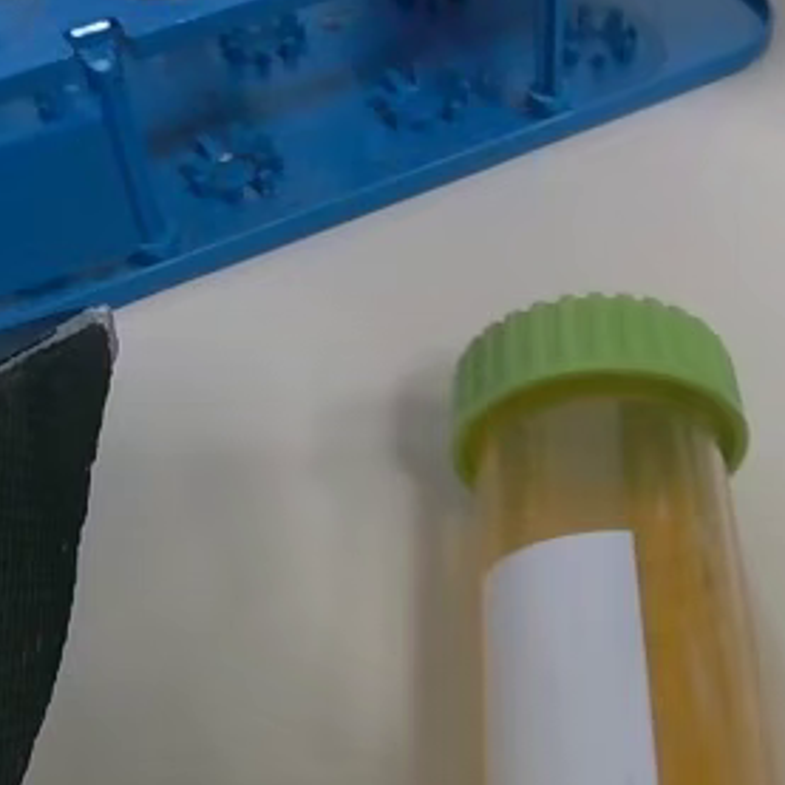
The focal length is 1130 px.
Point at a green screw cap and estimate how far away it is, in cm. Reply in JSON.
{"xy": [576, 341], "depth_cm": 12.8}
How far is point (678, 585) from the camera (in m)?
0.11
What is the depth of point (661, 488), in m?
0.12
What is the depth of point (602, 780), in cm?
10.1
